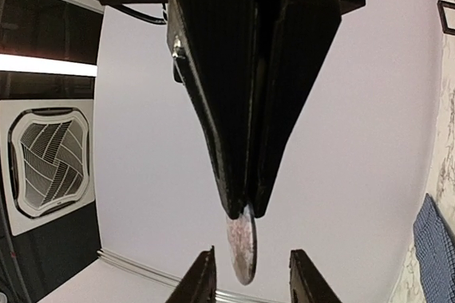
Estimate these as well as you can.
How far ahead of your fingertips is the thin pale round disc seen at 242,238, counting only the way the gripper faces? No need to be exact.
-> 6 mm
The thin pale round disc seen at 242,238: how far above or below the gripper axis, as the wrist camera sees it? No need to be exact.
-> up: 7 mm
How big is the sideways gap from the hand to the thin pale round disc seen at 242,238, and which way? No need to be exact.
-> left: 4 mm
